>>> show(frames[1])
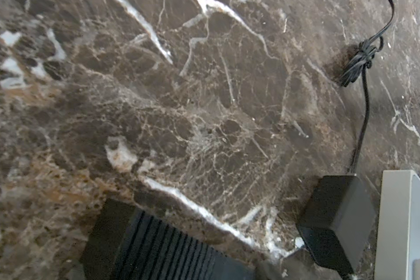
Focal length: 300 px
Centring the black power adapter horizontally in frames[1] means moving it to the left.
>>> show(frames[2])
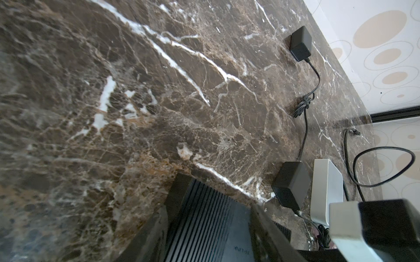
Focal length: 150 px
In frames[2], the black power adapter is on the right.
